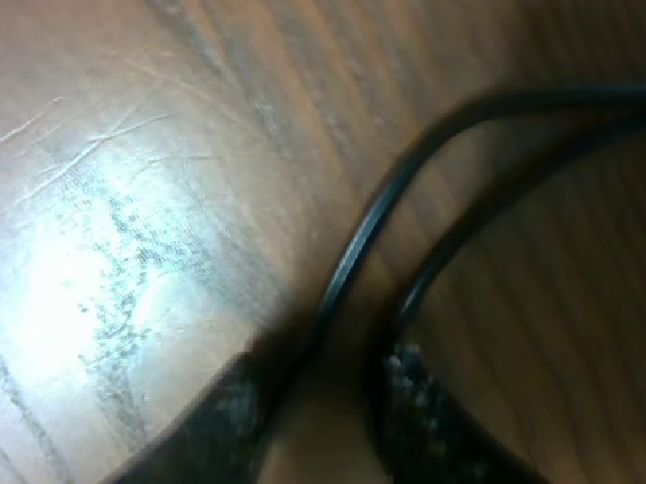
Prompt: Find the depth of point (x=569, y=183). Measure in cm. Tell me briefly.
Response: The depth is 8.9 cm.

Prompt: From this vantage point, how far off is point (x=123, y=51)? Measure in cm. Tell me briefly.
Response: Its depth is about 8.2 cm.

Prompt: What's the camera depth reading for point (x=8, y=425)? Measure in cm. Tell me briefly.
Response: I'd estimate 9.8 cm.

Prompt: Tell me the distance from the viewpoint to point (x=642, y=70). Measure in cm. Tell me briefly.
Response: I'd estimate 8.6 cm.

